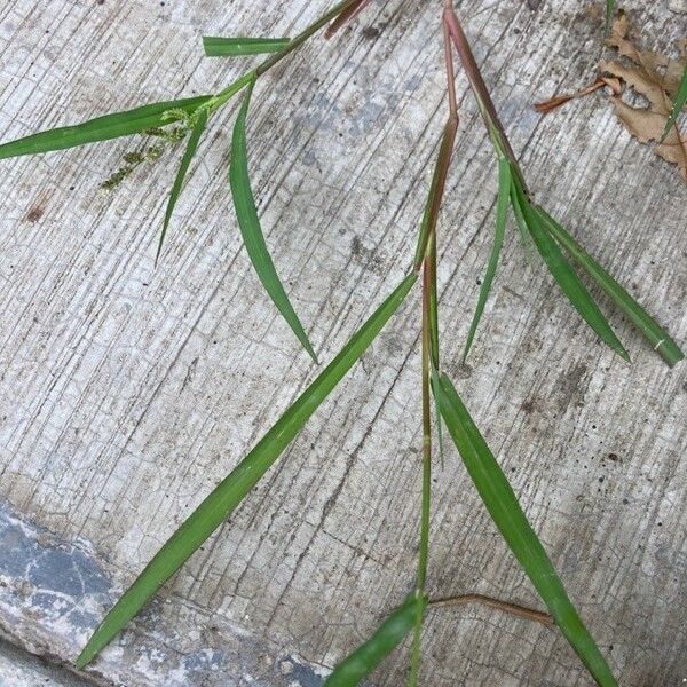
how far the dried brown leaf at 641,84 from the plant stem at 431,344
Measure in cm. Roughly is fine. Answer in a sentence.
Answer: distance from the dried brown leaf at 641,84 to the plant stem at 431,344 is roughly 12 cm
